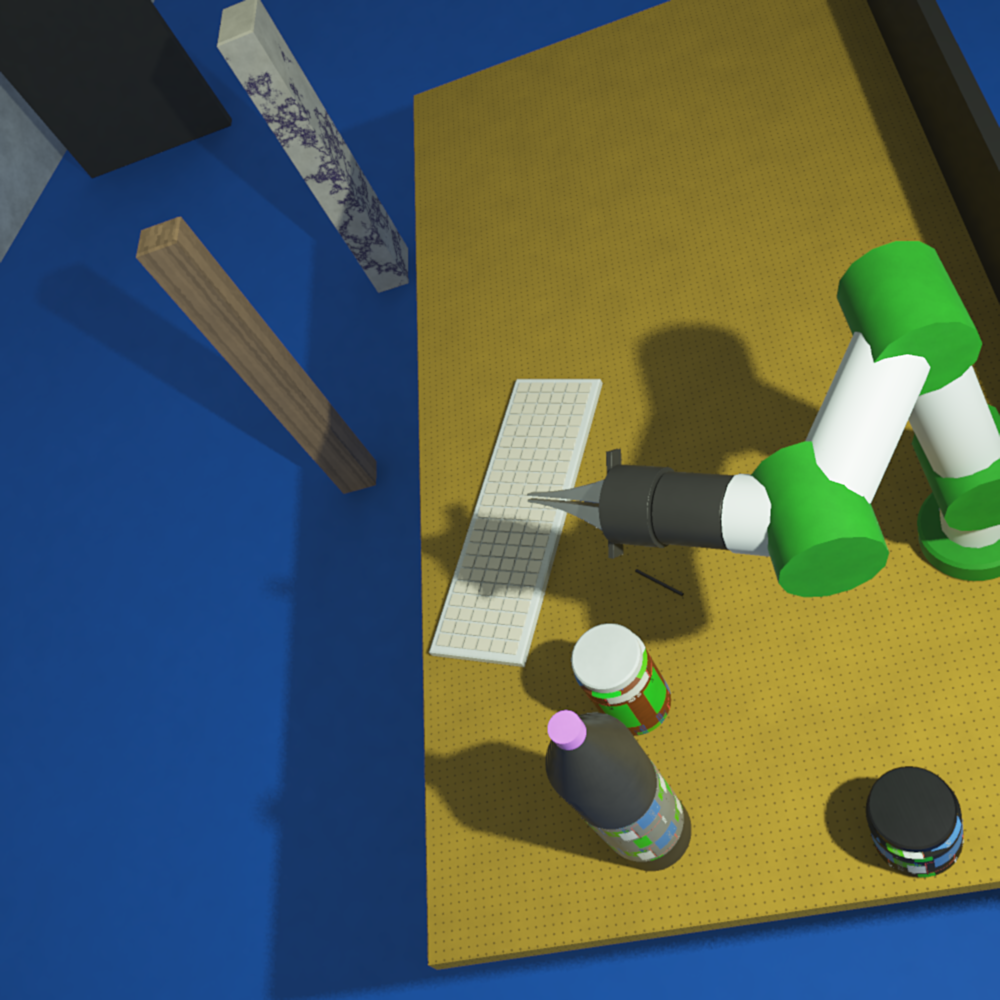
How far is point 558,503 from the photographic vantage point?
41.84 inches

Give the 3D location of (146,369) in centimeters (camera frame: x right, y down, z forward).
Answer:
(-102.1, -37.7, 319.4)

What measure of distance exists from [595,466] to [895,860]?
634 millimetres

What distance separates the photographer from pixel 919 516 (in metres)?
1.248

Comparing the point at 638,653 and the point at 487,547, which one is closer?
the point at 638,653

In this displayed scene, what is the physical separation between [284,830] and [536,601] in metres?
1.106

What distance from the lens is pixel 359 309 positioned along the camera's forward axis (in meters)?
2.998

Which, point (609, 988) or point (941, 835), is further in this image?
point (609, 988)

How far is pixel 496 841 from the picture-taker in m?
1.258

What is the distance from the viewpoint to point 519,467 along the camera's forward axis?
1513 millimetres

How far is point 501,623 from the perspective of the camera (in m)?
1.390

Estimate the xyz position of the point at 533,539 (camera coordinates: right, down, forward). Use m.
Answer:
(0.044, 0.051, 1.441)

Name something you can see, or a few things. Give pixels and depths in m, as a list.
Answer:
- jar (915, 821): 1.022 m
- bottle (617, 789): 0.992 m

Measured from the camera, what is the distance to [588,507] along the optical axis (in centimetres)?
104.0

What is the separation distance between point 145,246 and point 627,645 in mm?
1304

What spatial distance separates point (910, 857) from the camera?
1.026 meters

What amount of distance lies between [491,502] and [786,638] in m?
0.440
